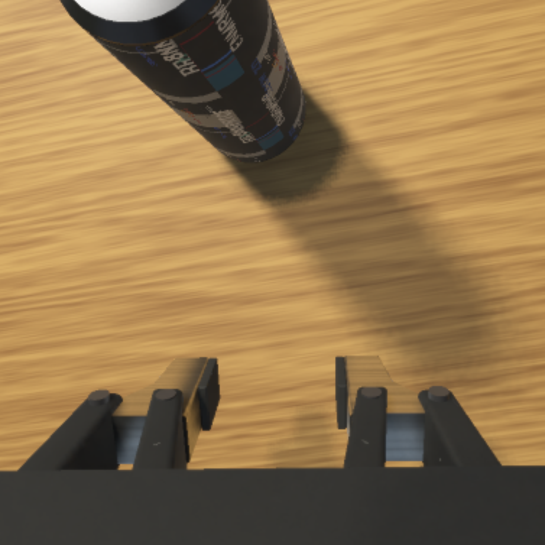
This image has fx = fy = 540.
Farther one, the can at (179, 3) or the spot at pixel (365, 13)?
the spot at pixel (365, 13)

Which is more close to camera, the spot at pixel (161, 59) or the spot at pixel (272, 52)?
the spot at pixel (161, 59)

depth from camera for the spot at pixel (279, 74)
0.204 m

